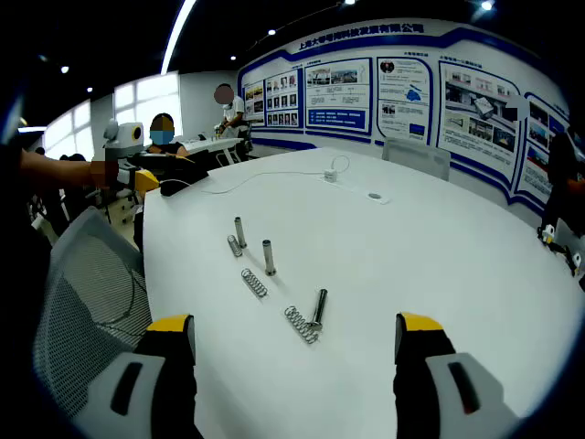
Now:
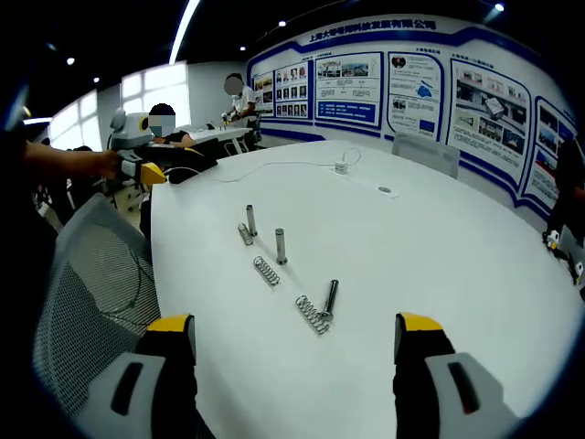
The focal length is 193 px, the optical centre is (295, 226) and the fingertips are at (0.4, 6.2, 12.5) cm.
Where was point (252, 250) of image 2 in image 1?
[241, 261]
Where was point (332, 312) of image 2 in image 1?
[321, 321]
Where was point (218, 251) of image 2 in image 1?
[208, 262]
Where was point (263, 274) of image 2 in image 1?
[251, 286]
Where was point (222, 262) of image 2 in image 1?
[212, 273]
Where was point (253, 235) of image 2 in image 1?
[242, 247]
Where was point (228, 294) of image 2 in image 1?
[218, 305]
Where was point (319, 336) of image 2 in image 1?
[309, 345]
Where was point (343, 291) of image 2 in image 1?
[332, 299]
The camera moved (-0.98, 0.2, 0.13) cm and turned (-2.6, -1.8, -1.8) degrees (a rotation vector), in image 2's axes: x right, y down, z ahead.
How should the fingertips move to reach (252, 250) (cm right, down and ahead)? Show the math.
Match in image 1: (241, 261)
Lens distortion: small
With the camera's turn undone = (241, 261) rotated by (2.6, 1.8, 1.8) degrees = (247, 250)
Shift in x = 247 - 252 = -5 px, too small to triangulate
Depth ~ 31.2 cm
Right of the camera ~ -7.1 cm
Down from the camera ~ 3.9 cm
From the fingertips = (right, down, depth) - fingertips = (-7.1, 3.9, 31.2) - (0.4, 6.2, 12.5) = (-7.5, -2.3, 18.7) cm
If I closed now, would that point be between the fingertips? no
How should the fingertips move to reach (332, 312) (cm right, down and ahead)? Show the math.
Match in image 1: (321, 321)
Lens distortion: small
With the camera's turn undone = (321, 321) rotated by (2.6, 1.8, 1.8) degrees = (324, 312)
Shift in x = 324 - 332 = -8 px, too small to triangulate
Depth ~ 21.5 cm
Right of the camera ~ 4.4 cm
Down from the camera ~ 10.4 cm
From the fingertips = (right, down, depth) - fingertips = (4.4, 10.4, 21.5) - (0.4, 6.2, 12.5) = (4.0, 4.2, 9.0) cm
If I closed now, would that point be between the fingertips? no
